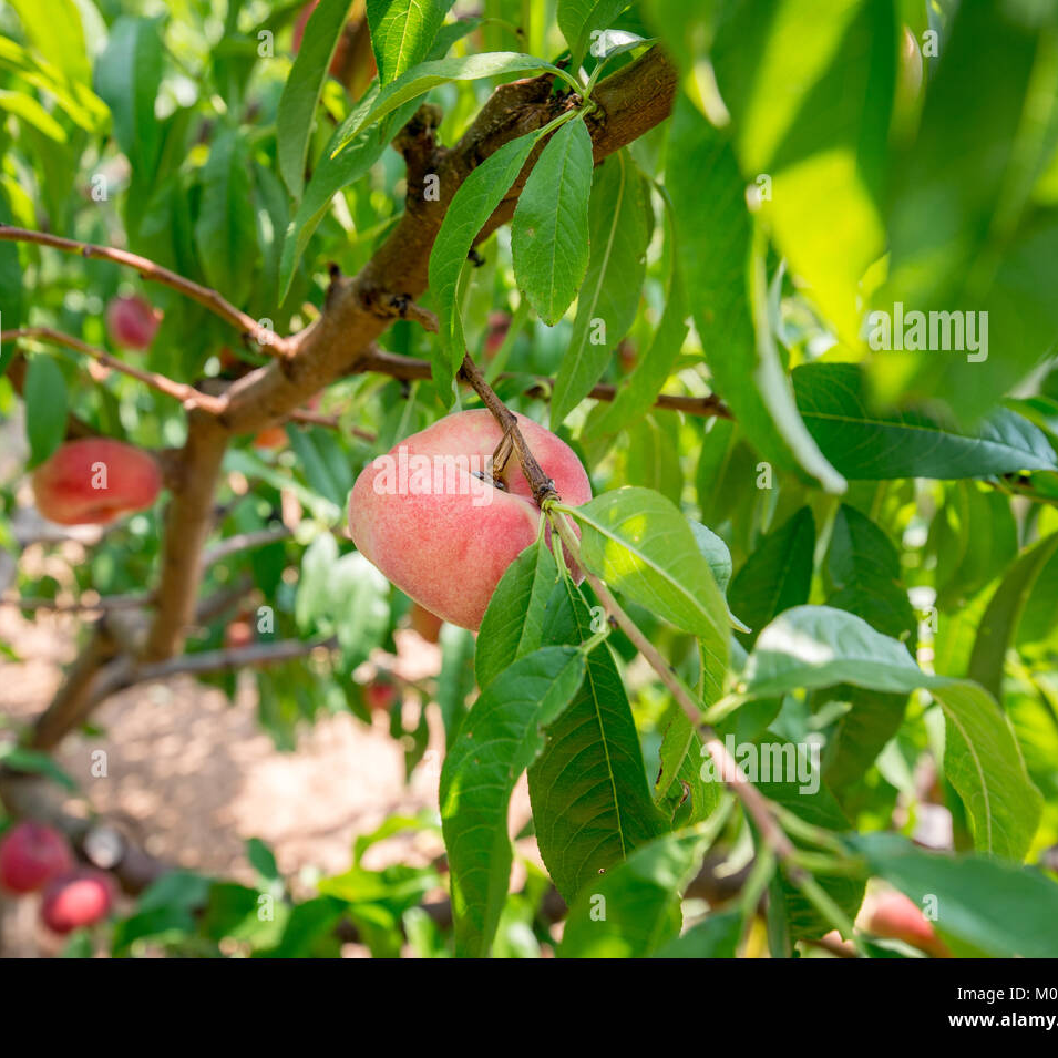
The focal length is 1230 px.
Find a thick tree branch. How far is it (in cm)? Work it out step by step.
Location: (347, 314)
Opposite edges: (42, 735), (653, 49)
Apparent size = sqrt((653 - 42)^2 + (735 - 49)^2) = 919 px
Real size: about 39.9 cm
Depth = focal length * real size / apparent size = 1230 * 39.9 / 919 = 53.4 cm
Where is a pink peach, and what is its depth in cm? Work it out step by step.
Location: (455, 511)
Opposite edges: (375, 563), (562, 442)
Apparent size = sqrt((562 - 375)^2 + (563 - 442)^2) = 223 px
Real size: about 7.4 cm
Depth = focal length * real size / apparent size = 1230 * 7.4 / 223 = 40.8 cm
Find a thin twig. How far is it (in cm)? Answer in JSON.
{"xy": [82, 250], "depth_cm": 48.7}
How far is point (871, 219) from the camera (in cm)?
24.1
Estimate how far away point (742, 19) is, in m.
0.25
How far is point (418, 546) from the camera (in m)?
0.41
